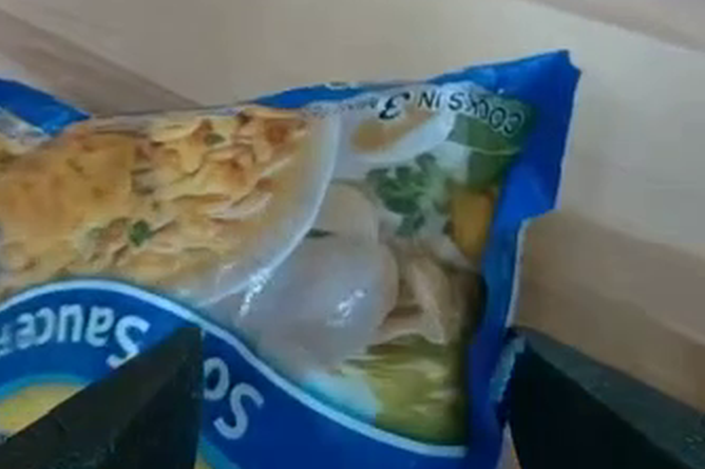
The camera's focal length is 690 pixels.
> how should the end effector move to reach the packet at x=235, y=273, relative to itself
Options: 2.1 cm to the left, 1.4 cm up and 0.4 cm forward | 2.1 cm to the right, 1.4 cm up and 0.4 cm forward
2.1 cm to the left, 1.4 cm up and 0.4 cm forward
